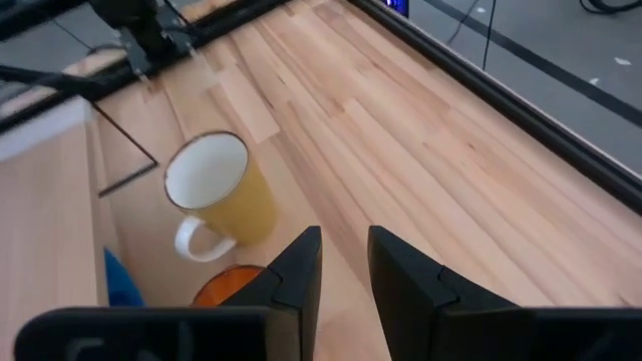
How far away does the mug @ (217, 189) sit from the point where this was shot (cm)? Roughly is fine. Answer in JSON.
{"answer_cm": 33}
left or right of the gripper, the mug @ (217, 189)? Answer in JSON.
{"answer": "left"}
